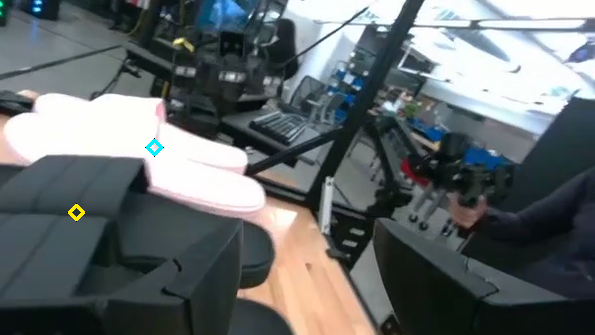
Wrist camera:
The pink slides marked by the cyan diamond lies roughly 23.2 centimeters from the fingertips.
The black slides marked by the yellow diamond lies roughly 14.5 centimeters from the fingertips.
